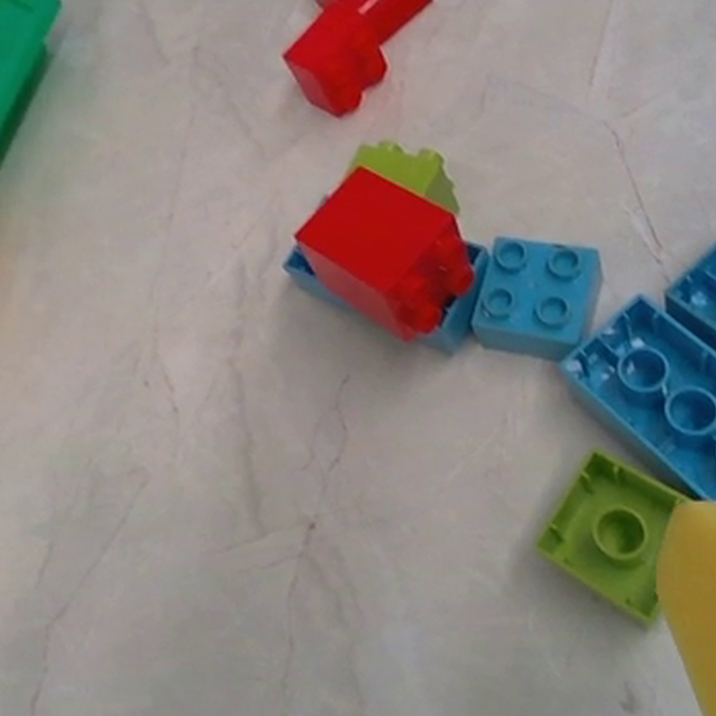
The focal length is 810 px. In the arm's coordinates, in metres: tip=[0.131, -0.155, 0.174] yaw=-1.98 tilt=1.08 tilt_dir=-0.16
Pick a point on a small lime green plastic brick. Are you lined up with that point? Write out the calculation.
Small lime green plastic brick: pixel (417, 172)
Spot straight below the gripper: (506, 664)
Gap right in the image ≈ 0.002 m
Gap up in the image ≈ 0.145 m
Image right, in the arm's axes = (cos(yaw), sin(yaw)) = (cos(-1.98), sin(-1.98)) = (-0.398, -0.917)
Image up, in the arm's axes = (-sin(yaw), cos(yaw)) = (0.917, -0.398)
Move = gap right × image right + gap up × image up = 0.002 × (-0.398, -0.917) + 0.145 × (0.917, -0.398) = (0.132, -0.060) m
Goal = tip + move = (0.131, -0.155) + (0.132, -0.060) = (0.263, -0.215) m
Length of the move = √(0.132² + (-0.060)²) = 0.145 m
Lined up (within 0.02 m)? 0.145 ≥ 0.02, so no
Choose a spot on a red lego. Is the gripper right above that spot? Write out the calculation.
Red lego: pixel (380, 244)
Spot straight below the gripper: (506, 664)
Gap right in the image ≈ -0.009 m
Gap up in the image ≈ 0.106 m
Image right, in the arm's axes = (cos(yaw), sin(yaw)) = (cos(-1.98), sin(-1.98)) = (-0.398, -0.917)
Image up, in the arm's axes = (-sin(yaw), cos(yaw)) = (0.917, -0.398)
Move = gap right × image right + gap up × image up = -0.009 × (-0.398, -0.917) + 0.106 × (0.917, -0.398) = (0.101, -0.034) m
Goal = tip + move = (0.131, -0.155) + (0.101, -0.034) = (0.232, -0.189) m
Length of the move = √(0.101² + (-0.034)²) = 0.107 m
Lined up (within 0.02 m)? 0.107 ≥ 0.02, so no
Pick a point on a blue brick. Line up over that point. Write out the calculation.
Blue brick: pixel (706, 426)
Spot straight below the gripper: (506, 664)
Gap right in the image ≈ 0.064 m
Gap up in the image ≈ 0.052 m
Image right, in the arm's axes = (cos(yaw), sin(yaw)) = (cos(-1.98), sin(-1.98)) = (-0.398, -0.917)
Image up, in the arm's axes = (-sin(yaw), cos(yaw)) = (0.917, -0.398)
Move = gap right × image right + gap up × image up = 0.064 × (-0.398, -0.917) + 0.052 × (0.917, -0.398) = (0.022, -0.079) m
Goal = tip + move = (0.131, -0.155) + (0.022, -0.079) = (0.153, -0.234) m
Length of the move = √(0.022² + (-0.079)²) = 0.082 m
Already lined up (within 0.02 m)? 0.082 ≥ 0.02, so no
